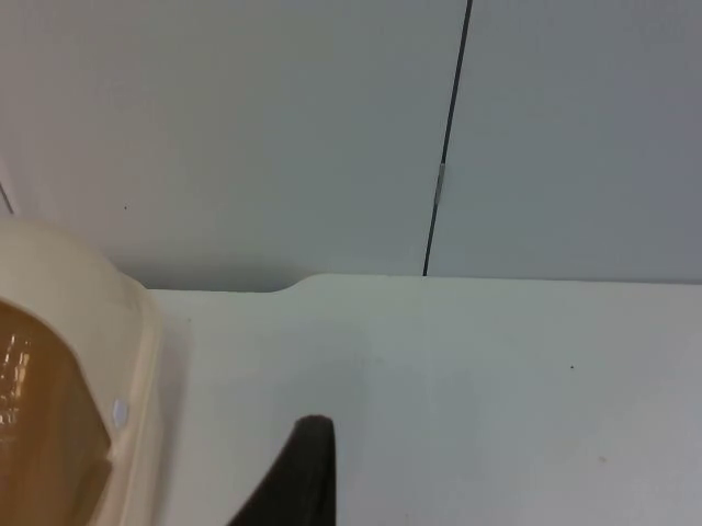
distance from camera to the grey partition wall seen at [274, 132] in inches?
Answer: 22.3 inches.
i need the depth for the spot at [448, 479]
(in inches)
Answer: 21.2 inches.
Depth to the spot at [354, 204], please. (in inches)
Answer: 24.7 inches.
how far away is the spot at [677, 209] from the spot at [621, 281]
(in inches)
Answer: 4.1 inches.
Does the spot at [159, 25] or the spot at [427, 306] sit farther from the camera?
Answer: The spot at [427, 306].
